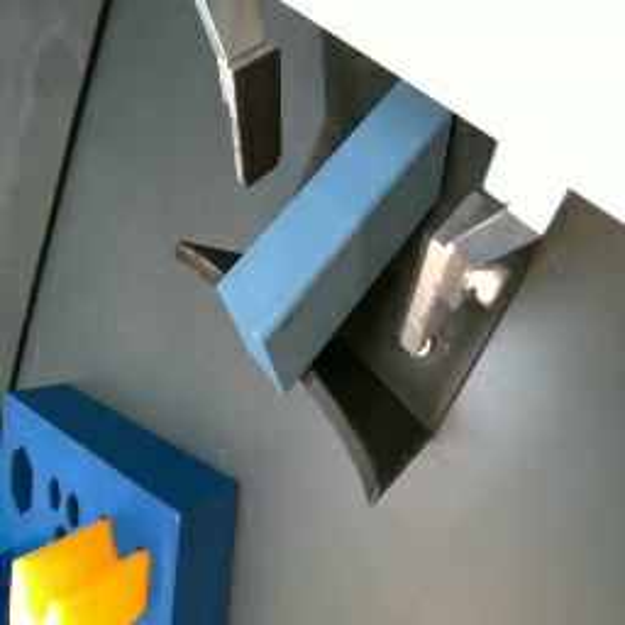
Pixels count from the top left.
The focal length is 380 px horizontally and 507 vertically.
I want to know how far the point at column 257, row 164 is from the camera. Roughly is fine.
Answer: 0.17 metres, roughly.
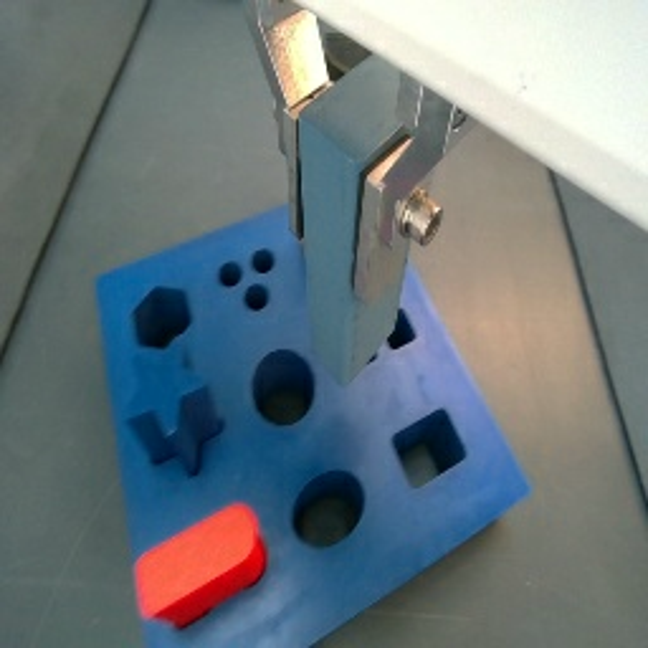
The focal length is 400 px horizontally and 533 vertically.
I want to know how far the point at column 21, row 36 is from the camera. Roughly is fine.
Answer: 0.39 metres, roughly.
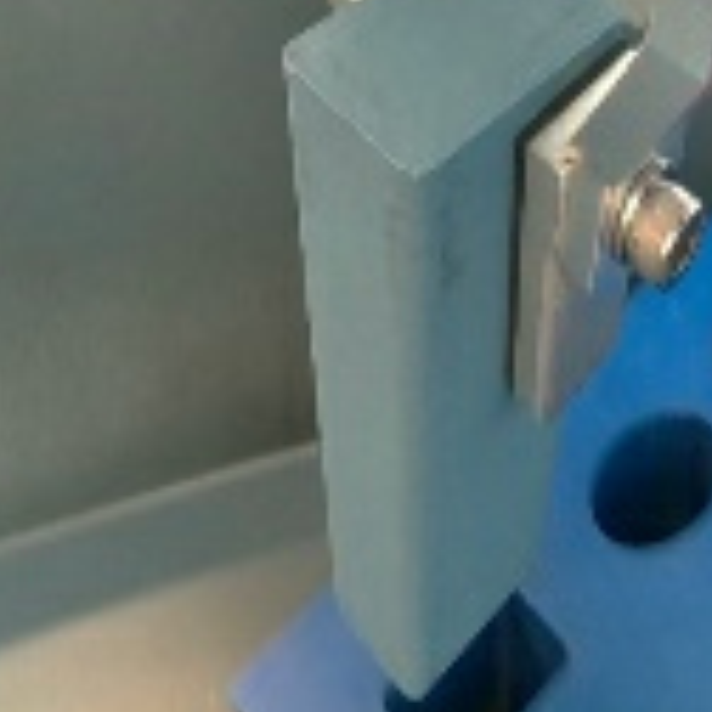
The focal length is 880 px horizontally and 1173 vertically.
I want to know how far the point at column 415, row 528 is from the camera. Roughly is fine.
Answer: 0.14 metres, roughly.
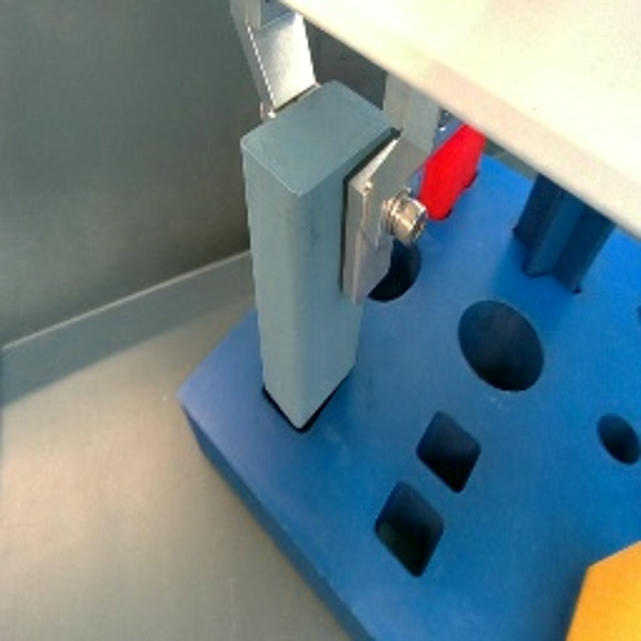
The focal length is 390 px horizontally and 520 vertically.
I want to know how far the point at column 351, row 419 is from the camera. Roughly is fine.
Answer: 0.18 metres, roughly.
